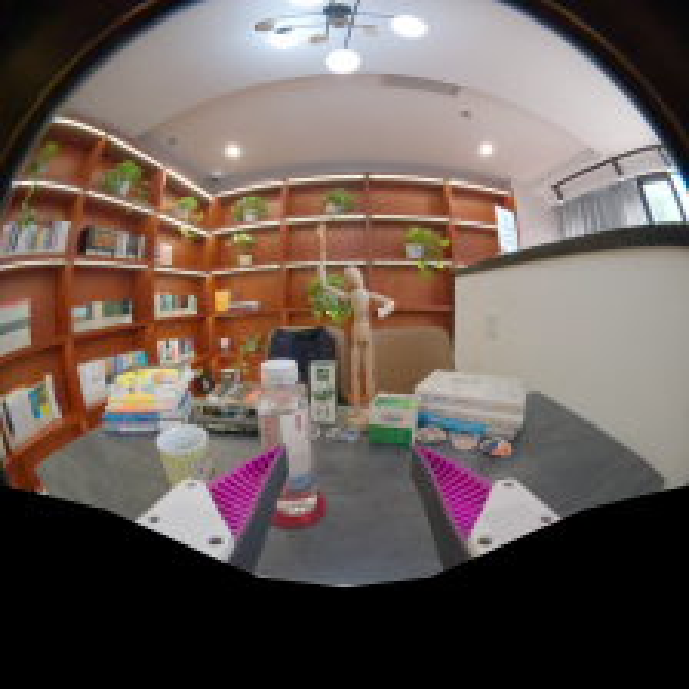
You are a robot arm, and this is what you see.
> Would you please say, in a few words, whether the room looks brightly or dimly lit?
Brightly lit
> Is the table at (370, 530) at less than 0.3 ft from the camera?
no
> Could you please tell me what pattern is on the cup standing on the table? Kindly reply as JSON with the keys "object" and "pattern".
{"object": "cup", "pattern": "stripes"}
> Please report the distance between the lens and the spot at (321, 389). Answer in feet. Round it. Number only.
2
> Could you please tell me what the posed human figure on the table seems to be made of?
The posed figure seems to be made of wood.
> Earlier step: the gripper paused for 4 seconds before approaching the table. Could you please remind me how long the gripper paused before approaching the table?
The gripper paused for 4 seconds.
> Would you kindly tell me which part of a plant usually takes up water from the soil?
The roots usually take up water from the soil.
